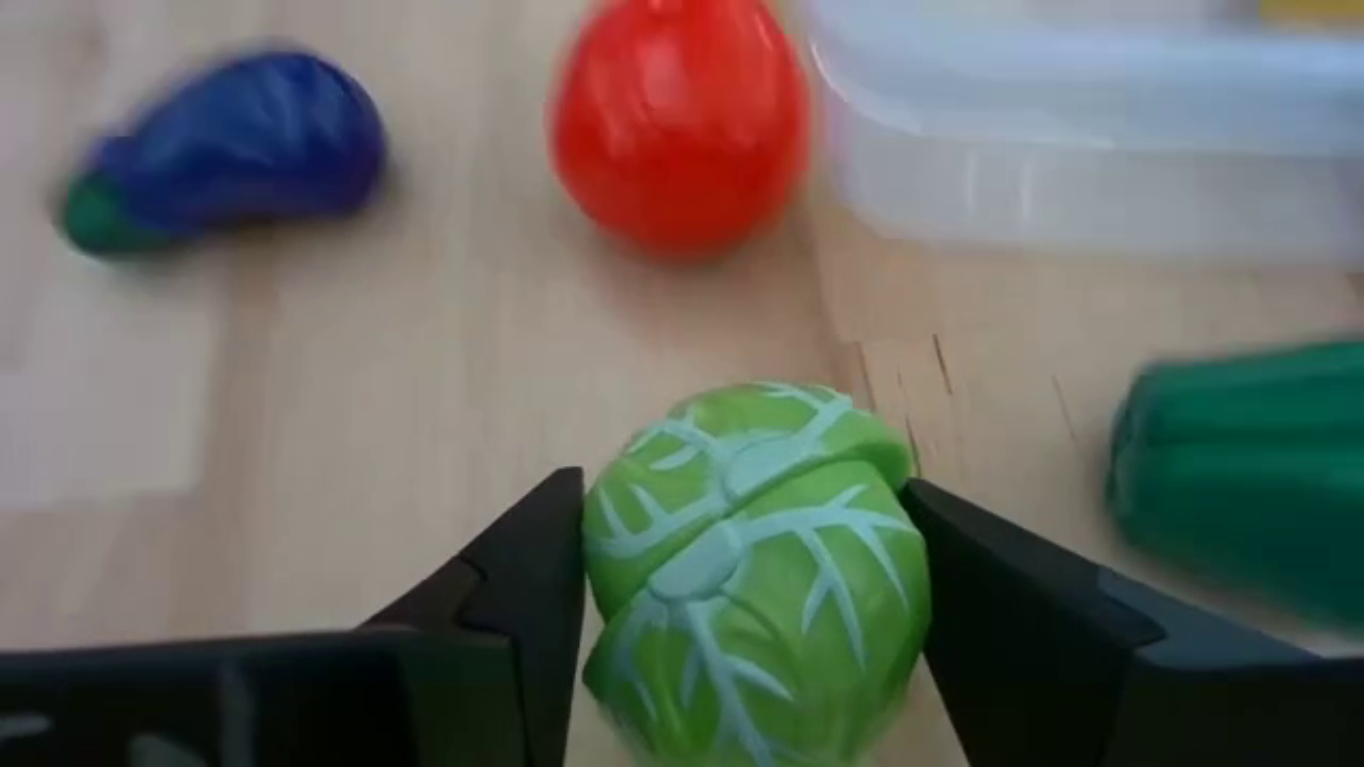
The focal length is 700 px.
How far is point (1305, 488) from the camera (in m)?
0.101
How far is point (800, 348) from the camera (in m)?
0.150
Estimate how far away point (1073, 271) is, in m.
0.154
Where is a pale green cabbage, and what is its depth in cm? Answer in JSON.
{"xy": [751, 563], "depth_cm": 7.9}
